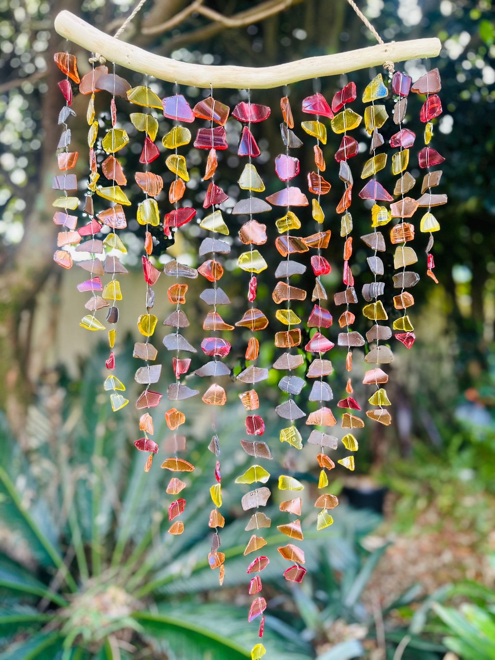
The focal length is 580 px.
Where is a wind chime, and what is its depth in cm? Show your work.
Position in the image: (251, 257)
Opposite edges: (237, 67), (260, 654)
Apparent size = √((260 - 237)² + (654 - 67)²) = 587 px
Physical size ≈ 64.0 cm
Depth = focal length · physical size / apparent size = 580 · 64.0 / 587 = 63.2 cm
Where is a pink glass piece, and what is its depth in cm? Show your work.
Position in the image: (288, 197)
Opposite edges: (266, 198), (306, 197)
Apparent size = √((306 - 266)² + (198 - 197)²) = 40 px
Physical size ≈ 4.3 cm
Depth = focal length · physical size / apparent size = 580 · 4.3 / 40 = 62.4 cm
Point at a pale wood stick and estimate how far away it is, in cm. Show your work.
Position in the image: (229, 72)
Opposite edges: (54, 27), (435, 56)
Apparent size = √((435 - 54)² + (56 - 27)²) = 382 px
Physical size ≈ 41.9 cm
Depth = focal length · physical size / apparent size = 580 · 41.9 / 382 = 63.6 cm
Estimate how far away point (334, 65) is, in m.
0.645
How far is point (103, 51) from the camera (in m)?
0.631
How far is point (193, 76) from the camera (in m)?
0.640
